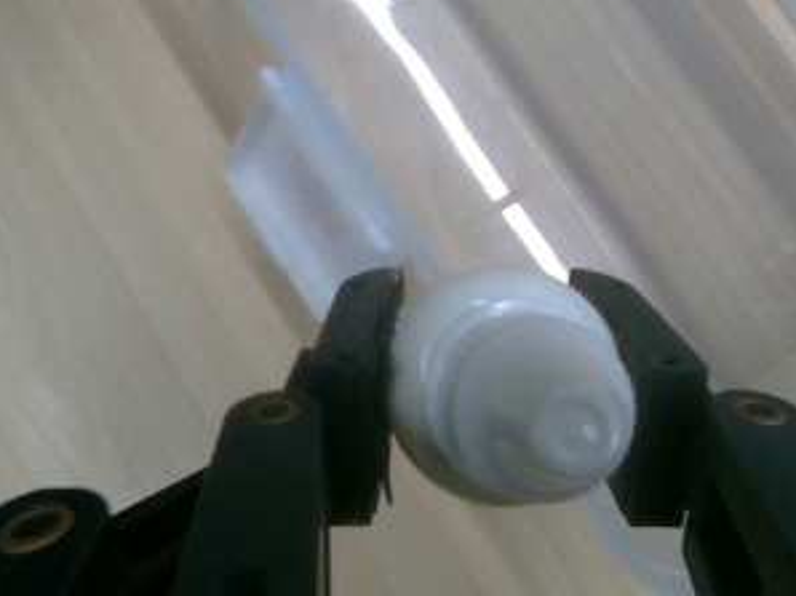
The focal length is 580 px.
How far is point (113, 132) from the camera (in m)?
0.26
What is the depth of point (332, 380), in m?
0.08
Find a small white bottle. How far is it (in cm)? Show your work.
Pixel: (508, 383)
Edge pixels: (393, 386), (631, 386)
Apparent size = 631 - 393 = 238 px
True size ~ 3.2 cm
Distance = focal length * true size / apparent size = 580 * 3.2 / 238 = 7.8 cm
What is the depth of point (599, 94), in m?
0.27
